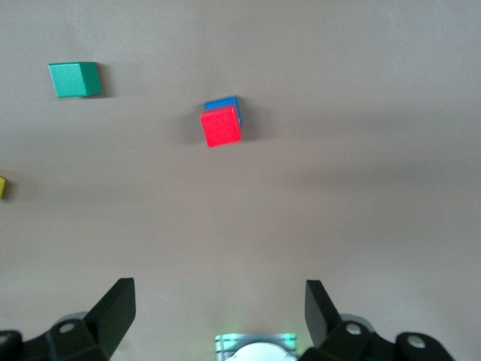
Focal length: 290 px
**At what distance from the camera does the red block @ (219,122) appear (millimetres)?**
414 mm.

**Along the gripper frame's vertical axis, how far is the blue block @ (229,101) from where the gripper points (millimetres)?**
150 mm up.

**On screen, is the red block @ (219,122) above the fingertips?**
Yes.

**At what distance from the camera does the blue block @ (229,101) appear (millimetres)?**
448 mm.

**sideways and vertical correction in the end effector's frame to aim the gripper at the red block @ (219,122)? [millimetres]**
19 mm to the left, 114 mm up.

